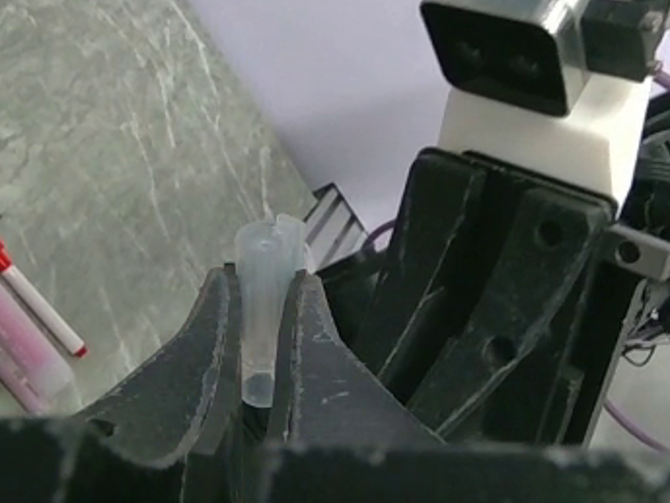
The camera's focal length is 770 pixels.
**Question:** What's the straight distance from point (x=94, y=295) over to point (x=367, y=388) (centimeters)? Leave out the unit.
**Answer:** 45.0

**Question:** At what distance from the camera does point (x=495, y=231) appear (centimeters)? Leave out the unit.
**Answer:** 21.5

**Question:** the depth at point (x=94, y=295) (centimeters)? Leave out the unit.
**Answer:** 50.8

